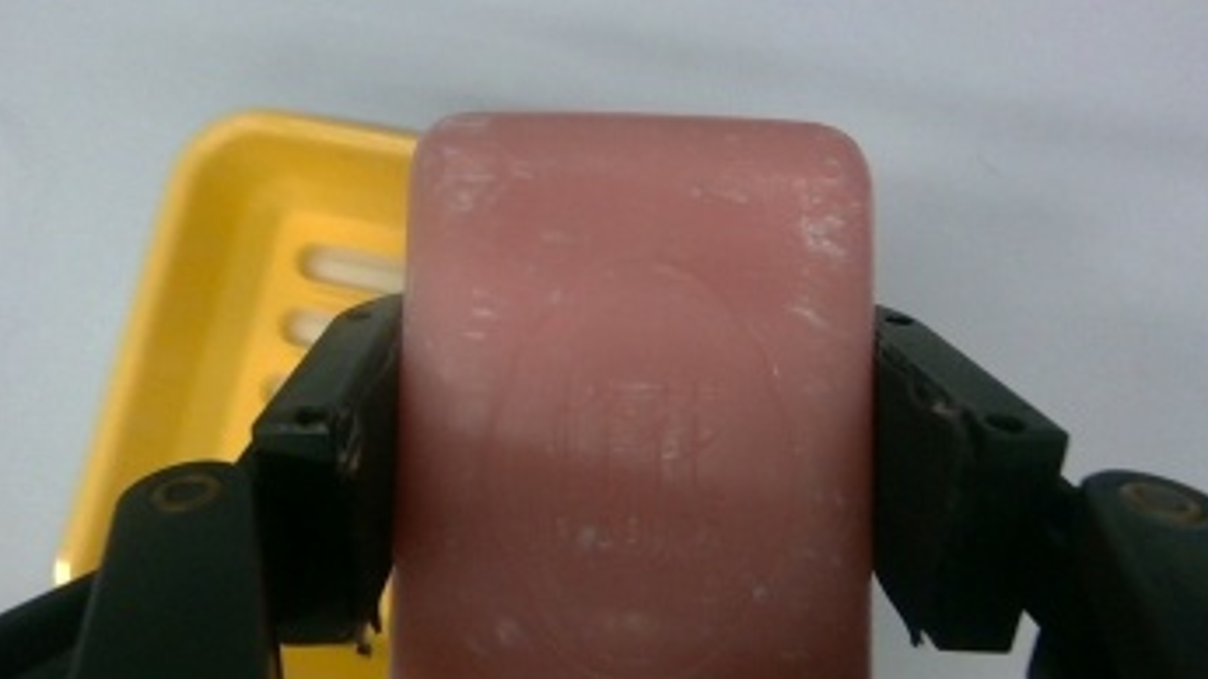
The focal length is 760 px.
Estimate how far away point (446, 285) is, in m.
0.074
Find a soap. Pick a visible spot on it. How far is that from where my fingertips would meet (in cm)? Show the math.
Where the fingertips would meet: at (601, 362), depth ≈ 11.2 cm
Soap: at (632, 533), depth ≈ 7.0 cm
Ahead = object depth − fingertip depth = 7.0 − 11.2 = -4.2 cm
Right of the fingertips ≈ 0.0 cm
Down from the fingertips ≈ 1.3 cm
Distance = √(ahead² + right² + down²) = √((-4.2)² + 0.0² + 1.3²) = 4.4 cm
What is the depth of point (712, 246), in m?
0.072
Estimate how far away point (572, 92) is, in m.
0.211
